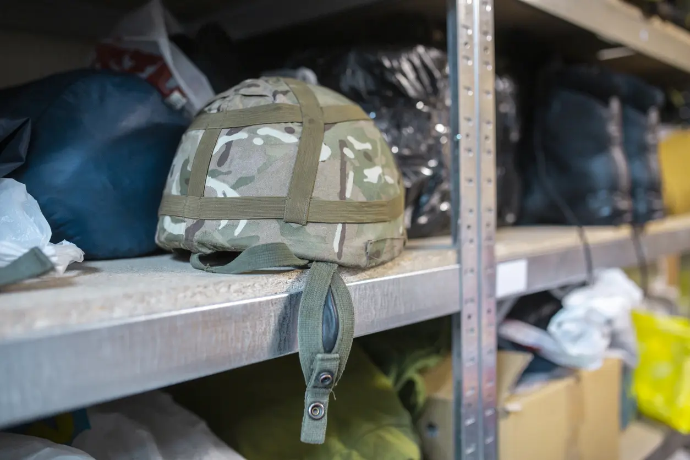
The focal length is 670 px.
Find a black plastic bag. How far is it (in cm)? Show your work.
Pixel: (420, 123)
Opposite edges: (349, 49), (513, 220)
Size in pixels = sqrt((513 - 349)^2 + (220 - 49)^2) = 237 px
Real size: about 36.6 cm
Depth = focal length * real size / size in pixels = 670 * 36.6 / 237 = 103.5 cm
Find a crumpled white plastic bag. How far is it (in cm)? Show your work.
Pixel: (600, 317)
Opposite edges: (565, 351), (634, 282)
Size in pixels = sqrt((634 - 565)^2 + (351 - 282)^2) = 98 px
Real size: about 17.3 cm
Depth = focal length * real size / size in pixels = 670 * 17.3 / 98 = 118.3 cm
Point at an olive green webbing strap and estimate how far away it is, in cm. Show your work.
Pixel: (278, 209)
Opposite edges: (160, 207), (402, 211)
Size in pixels = sqrt((402 - 160)^2 + (211 - 207)^2) = 242 px
Real size: about 25.6 cm
Depth = focal length * real size / size in pixels = 670 * 25.6 / 242 = 70.9 cm
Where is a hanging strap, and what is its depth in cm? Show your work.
Pixel: (312, 326)
Opposite edges: (277, 242), (324, 438)
Size in pixels = sqrt((324 - 277)^2 + (438 - 242)^2) = 202 px
Real size: about 19.6 cm
Depth = focal length * real size / size in pixels = 670 * 19.6 / 202 = 65.0 cm
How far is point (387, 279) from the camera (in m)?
0.775
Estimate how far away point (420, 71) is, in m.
1.033
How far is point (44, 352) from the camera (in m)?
0.532
